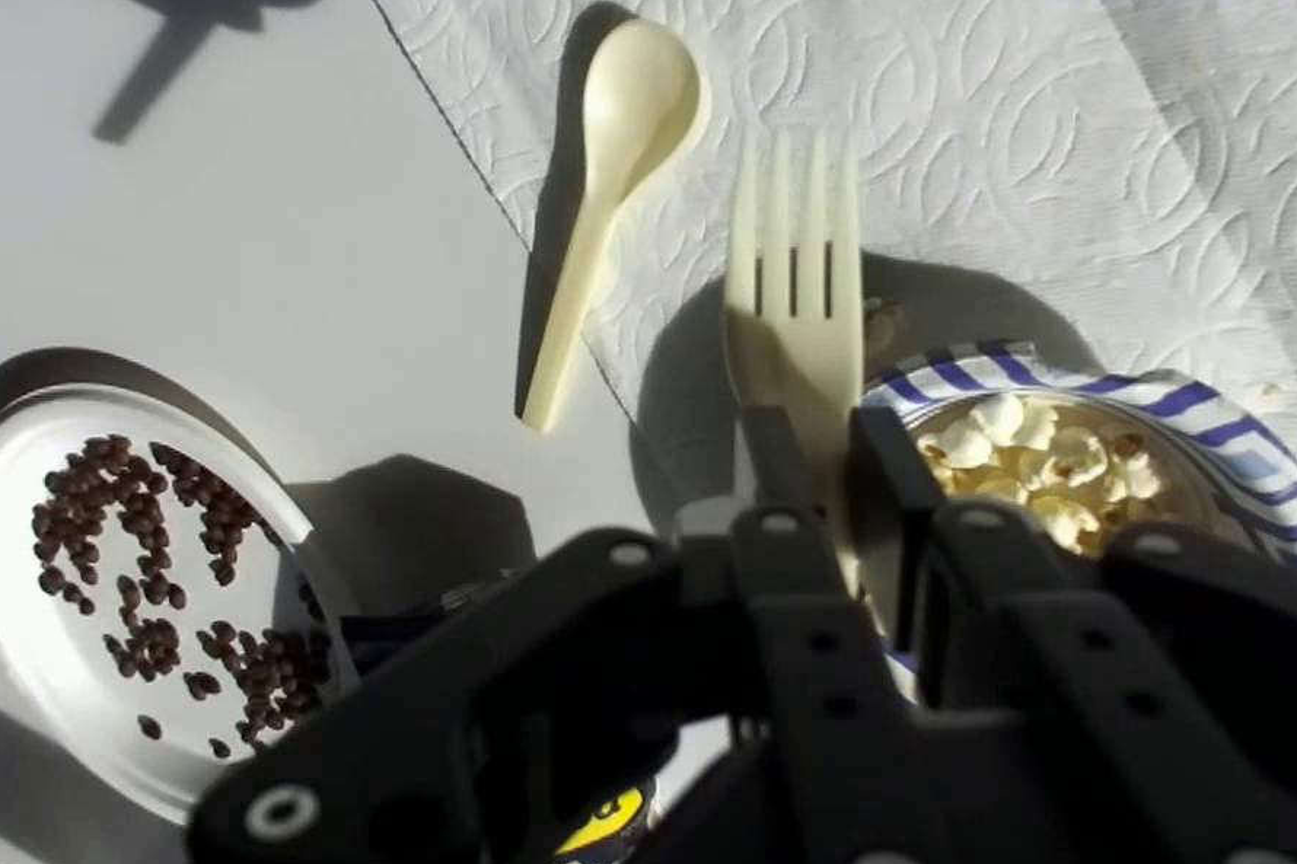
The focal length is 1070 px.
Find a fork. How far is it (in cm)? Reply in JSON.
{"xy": [790, 283], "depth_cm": 18.4}
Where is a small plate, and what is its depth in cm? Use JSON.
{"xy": [162, 771], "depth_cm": 50.4}
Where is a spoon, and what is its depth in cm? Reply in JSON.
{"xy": [641, 101], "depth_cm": 31.5}
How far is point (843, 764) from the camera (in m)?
0.081
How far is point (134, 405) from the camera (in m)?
0.420
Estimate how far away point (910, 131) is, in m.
0.293
